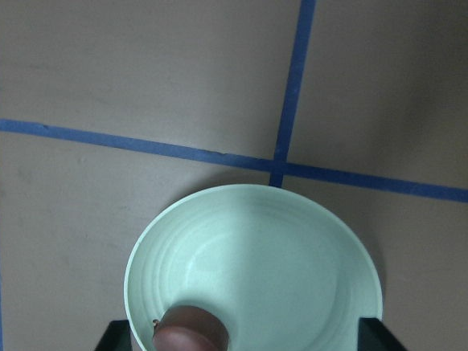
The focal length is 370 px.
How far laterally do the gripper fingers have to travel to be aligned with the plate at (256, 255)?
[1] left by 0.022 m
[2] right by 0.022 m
2

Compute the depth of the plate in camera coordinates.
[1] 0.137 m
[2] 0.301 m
2

